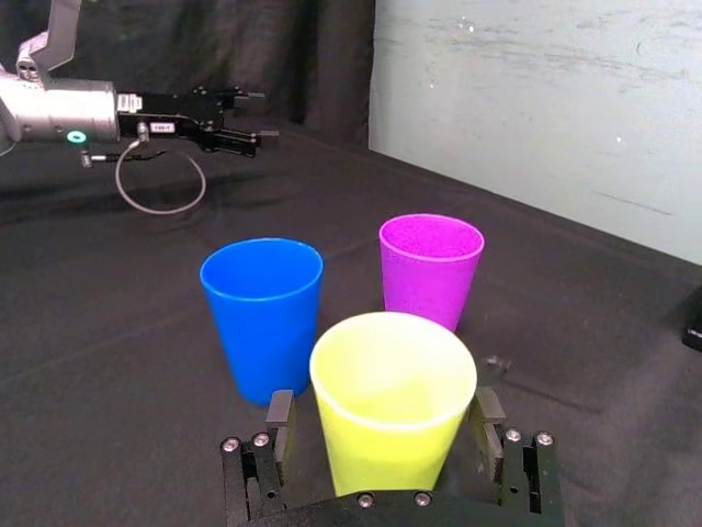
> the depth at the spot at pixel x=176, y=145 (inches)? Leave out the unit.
28.1
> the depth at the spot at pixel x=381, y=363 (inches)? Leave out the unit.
7.7
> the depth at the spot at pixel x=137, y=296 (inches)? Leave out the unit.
13.5
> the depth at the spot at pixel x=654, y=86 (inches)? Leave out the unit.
24.1
